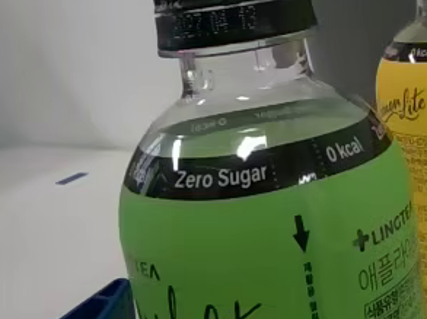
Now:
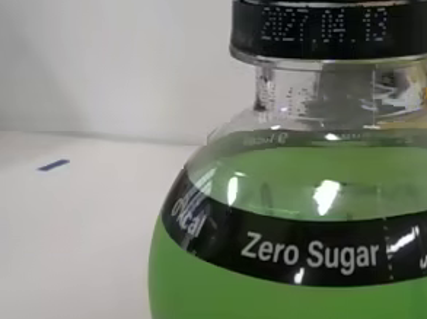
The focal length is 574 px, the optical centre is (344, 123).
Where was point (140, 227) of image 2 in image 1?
hidden
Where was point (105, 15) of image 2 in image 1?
[117, 24]
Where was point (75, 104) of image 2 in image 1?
[92, 117]
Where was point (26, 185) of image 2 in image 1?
[43, 200]
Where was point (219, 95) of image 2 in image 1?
hidden
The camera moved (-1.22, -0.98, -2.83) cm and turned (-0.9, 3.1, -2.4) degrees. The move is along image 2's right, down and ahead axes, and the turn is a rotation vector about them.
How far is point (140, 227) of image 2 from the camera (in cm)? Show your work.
In image 1: hidden, so can't triangulate
Estimated depth ≈ 50.2 cm
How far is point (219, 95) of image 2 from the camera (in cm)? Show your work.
In image 1: hidden, so can't triangulate
Estimated depth ≈ 67.7 cm
